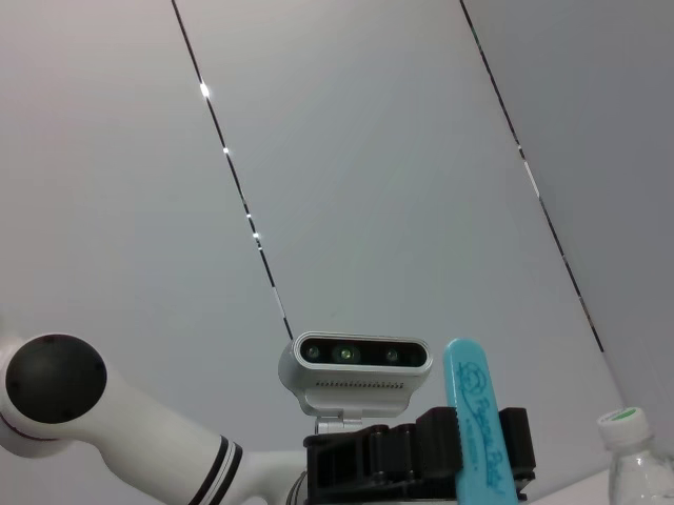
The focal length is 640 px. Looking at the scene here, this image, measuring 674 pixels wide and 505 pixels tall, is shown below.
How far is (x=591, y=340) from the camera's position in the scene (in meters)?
0.893

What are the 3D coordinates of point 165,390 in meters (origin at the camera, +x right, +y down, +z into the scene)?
(-0.229, 0.176, 0.822)

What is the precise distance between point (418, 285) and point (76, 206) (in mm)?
467

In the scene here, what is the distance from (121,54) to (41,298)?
34.8 centimetres

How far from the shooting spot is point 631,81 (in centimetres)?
67.1

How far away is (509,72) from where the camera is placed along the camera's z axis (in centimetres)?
89.5

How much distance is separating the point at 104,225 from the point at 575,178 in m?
0.615

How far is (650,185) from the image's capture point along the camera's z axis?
27.33 inches

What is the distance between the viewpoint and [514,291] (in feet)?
2.931

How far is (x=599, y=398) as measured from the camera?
881 mm

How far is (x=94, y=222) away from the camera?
841 mm

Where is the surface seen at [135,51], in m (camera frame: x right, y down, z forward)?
(-0.289, -0.281, 0.890)

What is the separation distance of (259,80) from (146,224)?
258mm

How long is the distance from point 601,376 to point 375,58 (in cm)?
55.1

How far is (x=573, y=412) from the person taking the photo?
0.873 metres

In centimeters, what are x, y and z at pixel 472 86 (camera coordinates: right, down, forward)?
(18.7, -24.5, 93.8)

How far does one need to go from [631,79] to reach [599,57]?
5.2 centimetres

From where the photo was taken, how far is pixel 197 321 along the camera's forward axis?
0.841m
